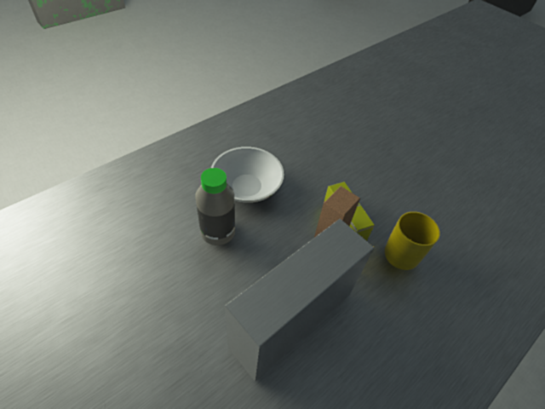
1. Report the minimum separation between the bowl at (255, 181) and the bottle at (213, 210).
1.5 cm
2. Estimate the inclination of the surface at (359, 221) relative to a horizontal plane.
0 degrees
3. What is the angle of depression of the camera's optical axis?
51 degrees
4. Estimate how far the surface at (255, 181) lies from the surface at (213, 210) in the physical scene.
14.8 cm
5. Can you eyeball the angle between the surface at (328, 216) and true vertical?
0 degrees
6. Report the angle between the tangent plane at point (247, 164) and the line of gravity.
52 degrees
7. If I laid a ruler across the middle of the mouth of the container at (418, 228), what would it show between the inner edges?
4.9 cm
